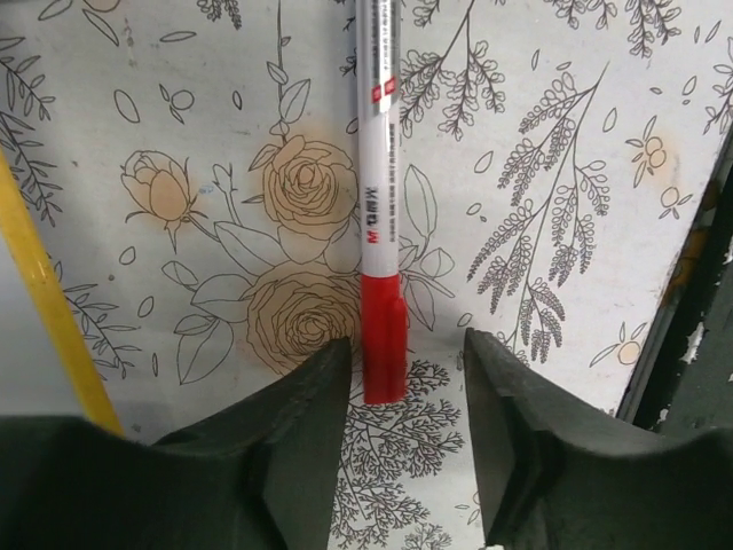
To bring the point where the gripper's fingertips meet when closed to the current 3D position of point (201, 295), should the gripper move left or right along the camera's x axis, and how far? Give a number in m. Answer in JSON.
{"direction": "left", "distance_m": 0.060}

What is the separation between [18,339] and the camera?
0.114 m

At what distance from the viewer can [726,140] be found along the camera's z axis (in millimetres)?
132

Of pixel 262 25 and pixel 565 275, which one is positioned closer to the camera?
pixel 262 25

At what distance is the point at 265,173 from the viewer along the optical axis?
0.136 m

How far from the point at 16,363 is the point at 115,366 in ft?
0.136

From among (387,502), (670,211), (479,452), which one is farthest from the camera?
(387,502)

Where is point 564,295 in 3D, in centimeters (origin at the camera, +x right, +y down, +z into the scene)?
(6.2, 0.6, 14.8)

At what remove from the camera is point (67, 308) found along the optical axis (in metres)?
0.119

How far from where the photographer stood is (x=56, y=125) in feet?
0.431

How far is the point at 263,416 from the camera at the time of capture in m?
0.082

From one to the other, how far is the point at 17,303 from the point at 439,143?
0.346 feet

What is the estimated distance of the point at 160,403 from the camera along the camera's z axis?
159 mm

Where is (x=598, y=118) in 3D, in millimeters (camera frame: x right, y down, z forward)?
(64, -43, 130)

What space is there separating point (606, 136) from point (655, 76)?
0.020 m

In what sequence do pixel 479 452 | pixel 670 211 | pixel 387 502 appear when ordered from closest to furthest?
pixel 479 452, pixel 670 211, pixel 387 502

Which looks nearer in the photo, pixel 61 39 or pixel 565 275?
pixel 61 39

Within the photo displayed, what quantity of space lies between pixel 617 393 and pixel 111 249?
164mm

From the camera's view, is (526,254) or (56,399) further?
(526,254)

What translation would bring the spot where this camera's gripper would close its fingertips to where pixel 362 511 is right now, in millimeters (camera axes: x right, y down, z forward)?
(-14, 64, 27)

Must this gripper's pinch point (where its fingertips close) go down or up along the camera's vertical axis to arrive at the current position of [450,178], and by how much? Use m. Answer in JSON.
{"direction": "up", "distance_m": 0.047}

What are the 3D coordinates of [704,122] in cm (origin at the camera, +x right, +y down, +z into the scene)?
(9.6, -4.4, 13.1)

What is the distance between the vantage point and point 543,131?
0.132 meters

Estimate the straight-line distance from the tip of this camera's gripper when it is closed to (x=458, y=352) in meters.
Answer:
0.018

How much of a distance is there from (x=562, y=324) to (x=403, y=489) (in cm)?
8.0

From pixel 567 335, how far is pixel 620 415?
4.1 cm

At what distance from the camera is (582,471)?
0.146 ft
